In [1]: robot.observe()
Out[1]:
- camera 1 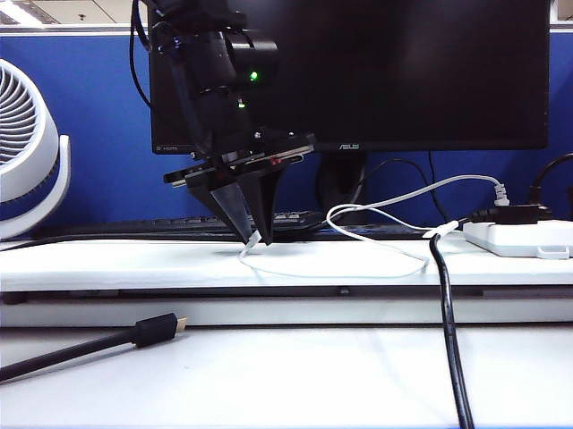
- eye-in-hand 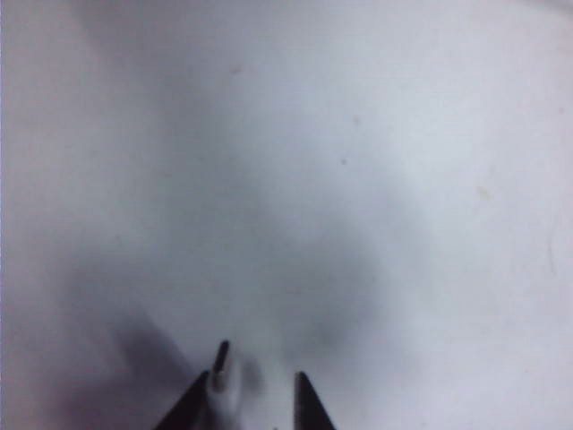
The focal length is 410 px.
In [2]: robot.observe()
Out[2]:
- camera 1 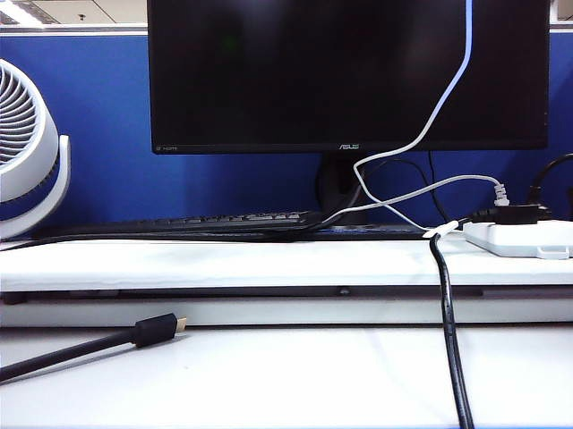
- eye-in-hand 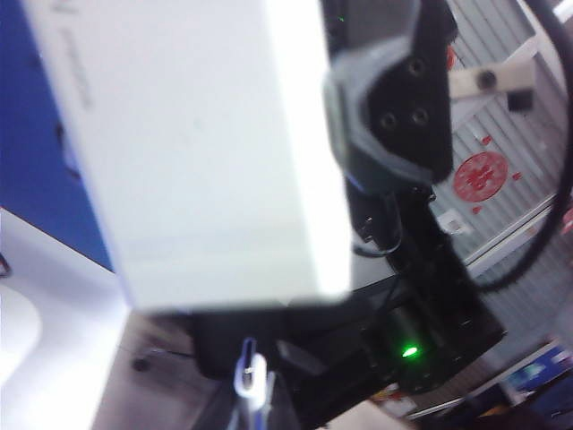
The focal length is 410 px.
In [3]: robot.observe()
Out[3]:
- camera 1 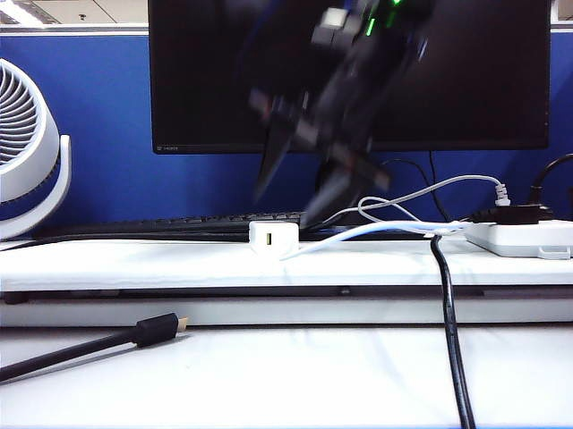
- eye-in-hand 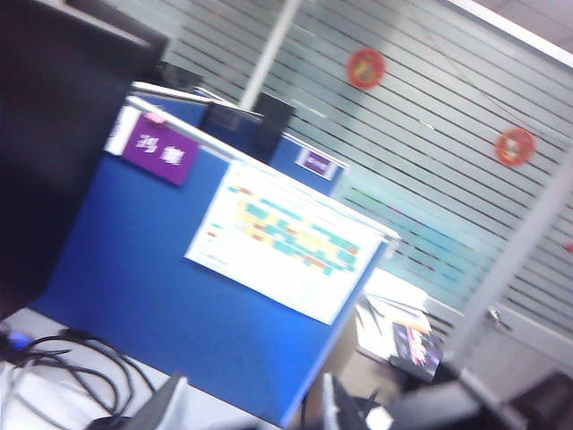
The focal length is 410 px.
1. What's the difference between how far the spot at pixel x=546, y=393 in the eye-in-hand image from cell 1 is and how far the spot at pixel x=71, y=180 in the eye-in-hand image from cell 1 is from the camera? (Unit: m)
0.032 meters.
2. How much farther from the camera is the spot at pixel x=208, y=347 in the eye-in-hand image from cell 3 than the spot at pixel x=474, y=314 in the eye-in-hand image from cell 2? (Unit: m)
0.405 meters.
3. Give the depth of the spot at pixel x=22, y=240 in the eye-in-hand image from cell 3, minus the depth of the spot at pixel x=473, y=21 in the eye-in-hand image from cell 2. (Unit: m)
-1.132 meters.
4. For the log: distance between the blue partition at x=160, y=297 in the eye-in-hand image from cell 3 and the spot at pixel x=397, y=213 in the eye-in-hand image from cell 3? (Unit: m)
1.328 meters.
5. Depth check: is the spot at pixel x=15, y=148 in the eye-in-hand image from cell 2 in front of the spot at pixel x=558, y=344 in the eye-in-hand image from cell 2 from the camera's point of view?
Yes.
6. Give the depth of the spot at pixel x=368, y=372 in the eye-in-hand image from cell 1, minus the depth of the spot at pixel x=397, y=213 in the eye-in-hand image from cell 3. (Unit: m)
-1.765 meters.
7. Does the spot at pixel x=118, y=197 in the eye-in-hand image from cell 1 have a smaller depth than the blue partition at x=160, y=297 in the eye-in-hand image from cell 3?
Yes.
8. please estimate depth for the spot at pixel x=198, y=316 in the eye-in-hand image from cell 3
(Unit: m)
0.781 meters.
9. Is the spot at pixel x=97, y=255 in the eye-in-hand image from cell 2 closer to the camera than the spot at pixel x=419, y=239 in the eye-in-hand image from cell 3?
Yes.
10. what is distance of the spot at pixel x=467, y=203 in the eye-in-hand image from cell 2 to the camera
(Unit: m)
1.947 meters.
